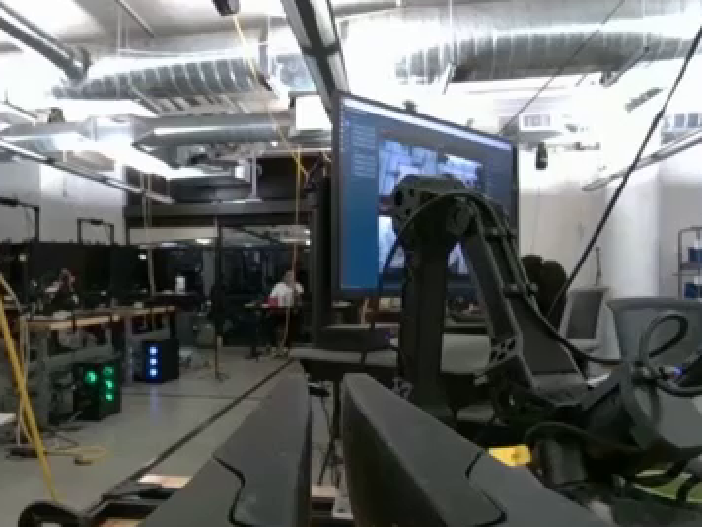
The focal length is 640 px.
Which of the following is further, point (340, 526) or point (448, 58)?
point (448, 58)

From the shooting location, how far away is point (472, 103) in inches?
204.17

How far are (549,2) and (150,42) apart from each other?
2642 mm

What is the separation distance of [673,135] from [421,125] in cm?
432.3

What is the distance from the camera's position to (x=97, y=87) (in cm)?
445.8

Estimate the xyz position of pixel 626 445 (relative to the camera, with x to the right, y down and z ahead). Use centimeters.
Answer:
(19.6, 13.2, 48.8)

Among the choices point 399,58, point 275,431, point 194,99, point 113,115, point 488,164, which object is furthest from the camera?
point 113,115

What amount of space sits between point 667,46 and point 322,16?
2.343 meters

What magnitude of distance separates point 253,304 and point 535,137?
277.9cm

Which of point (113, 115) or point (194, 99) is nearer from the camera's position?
point (194, 99)

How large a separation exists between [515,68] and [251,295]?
2939mm

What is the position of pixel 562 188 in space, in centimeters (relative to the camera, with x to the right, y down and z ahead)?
(168.4, -60.1, 547.4)

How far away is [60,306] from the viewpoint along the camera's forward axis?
4661mm

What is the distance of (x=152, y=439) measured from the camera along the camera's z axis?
12.985 ft

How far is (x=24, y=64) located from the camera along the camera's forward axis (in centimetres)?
441.4

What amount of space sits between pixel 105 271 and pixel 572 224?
385.8 cm

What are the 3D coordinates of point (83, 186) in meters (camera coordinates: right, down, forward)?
(-2.456, -0.710, 5.607)

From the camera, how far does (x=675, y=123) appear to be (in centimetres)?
493.7

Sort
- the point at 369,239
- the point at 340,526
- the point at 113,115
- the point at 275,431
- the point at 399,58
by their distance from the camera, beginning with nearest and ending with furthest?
the point at 275,431
the point at 340,526
the point at 369,239
the point at 399,58
the point at 113,115

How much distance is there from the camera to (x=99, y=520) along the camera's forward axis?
71.3 centimetres

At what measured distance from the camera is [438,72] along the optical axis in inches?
170.97

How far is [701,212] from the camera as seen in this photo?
17.326ft

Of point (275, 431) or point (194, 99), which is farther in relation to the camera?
point (194, 99)
